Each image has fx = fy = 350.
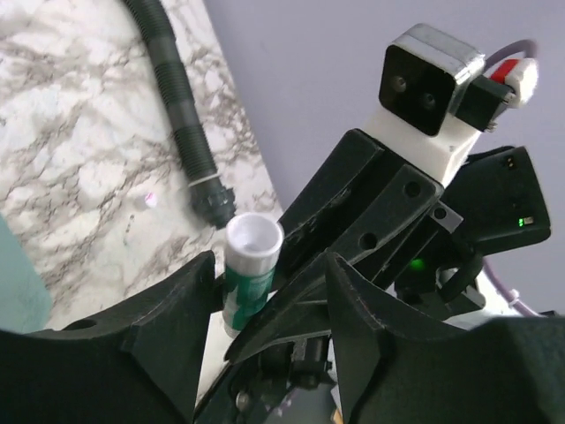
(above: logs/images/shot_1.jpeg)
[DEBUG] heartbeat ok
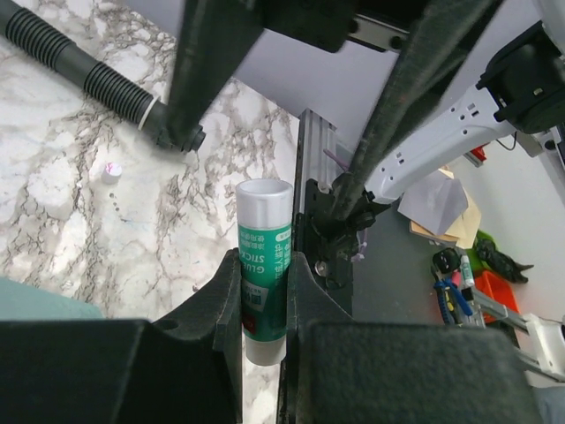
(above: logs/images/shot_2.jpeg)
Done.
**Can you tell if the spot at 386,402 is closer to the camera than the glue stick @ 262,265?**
yes

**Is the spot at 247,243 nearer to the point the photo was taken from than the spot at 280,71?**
yes

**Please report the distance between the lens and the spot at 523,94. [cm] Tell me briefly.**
37.6 centimeters from the camera.

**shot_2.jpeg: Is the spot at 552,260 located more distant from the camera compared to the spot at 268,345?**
yes

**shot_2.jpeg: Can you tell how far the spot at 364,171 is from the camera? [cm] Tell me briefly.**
The depth is 11.1 centimeters.

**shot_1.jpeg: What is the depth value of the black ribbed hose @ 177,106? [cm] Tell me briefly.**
Estimated at 52.3 centimeters.

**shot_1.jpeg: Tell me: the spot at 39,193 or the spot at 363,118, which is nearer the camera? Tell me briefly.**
The nearer one is the spot at 39,193.

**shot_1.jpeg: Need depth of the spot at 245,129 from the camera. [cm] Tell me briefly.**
It's roughly 73.5 centimeters from the lens.

